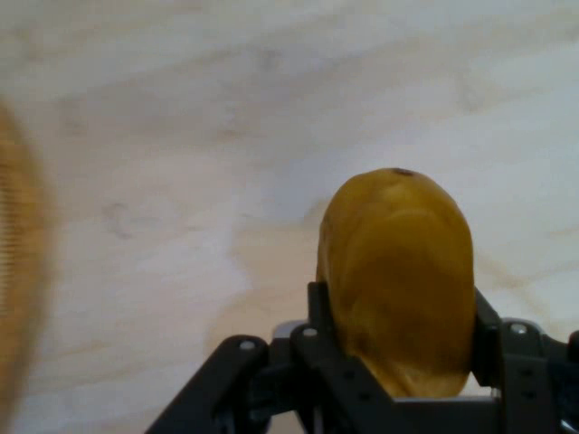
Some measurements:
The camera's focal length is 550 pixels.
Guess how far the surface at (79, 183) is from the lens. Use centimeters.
33.5 cm
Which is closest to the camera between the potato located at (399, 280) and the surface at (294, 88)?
the potato located at (399, 280)
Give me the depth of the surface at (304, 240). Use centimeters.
32.2 cm
